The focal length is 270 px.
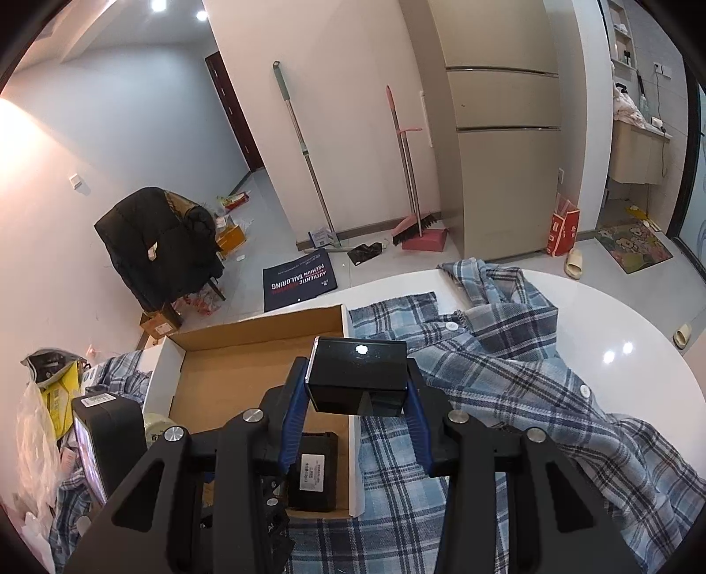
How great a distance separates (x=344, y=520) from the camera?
156 millimetres

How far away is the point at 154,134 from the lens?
173.8 cm

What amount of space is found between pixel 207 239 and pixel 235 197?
6.501ft

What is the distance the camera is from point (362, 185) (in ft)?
4.774

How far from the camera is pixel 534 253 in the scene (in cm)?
123.8

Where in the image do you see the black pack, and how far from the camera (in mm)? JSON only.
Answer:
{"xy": [313, 473], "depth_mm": 174}

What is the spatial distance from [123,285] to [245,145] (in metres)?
2.994

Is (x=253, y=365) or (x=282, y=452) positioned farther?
(x=253, y=365)

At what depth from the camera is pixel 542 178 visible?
0.915 meters

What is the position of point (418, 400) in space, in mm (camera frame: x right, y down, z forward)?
(24, 38, 90)

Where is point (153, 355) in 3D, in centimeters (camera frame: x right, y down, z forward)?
(-31.9, 9.7, 34.4)

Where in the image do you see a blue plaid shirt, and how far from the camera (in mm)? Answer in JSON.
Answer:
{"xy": [507, 398], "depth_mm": 156}

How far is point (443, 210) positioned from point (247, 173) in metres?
3.353

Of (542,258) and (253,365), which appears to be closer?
(253,365)

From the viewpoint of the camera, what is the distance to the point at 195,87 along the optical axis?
2.286 meters

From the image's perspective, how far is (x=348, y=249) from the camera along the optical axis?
162.6 centimetres

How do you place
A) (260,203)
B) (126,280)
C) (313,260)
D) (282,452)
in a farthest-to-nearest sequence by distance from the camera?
(260,203) > (313,260) > (126,280) > (282,452)

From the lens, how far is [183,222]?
3.724 feet

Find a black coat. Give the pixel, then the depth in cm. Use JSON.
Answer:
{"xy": [154, 246], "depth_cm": 108.2}

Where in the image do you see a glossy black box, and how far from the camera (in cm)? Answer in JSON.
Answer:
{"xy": [357, 375], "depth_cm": 11.0}

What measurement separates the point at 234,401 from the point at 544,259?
1.525m

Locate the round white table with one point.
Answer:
[618,317]
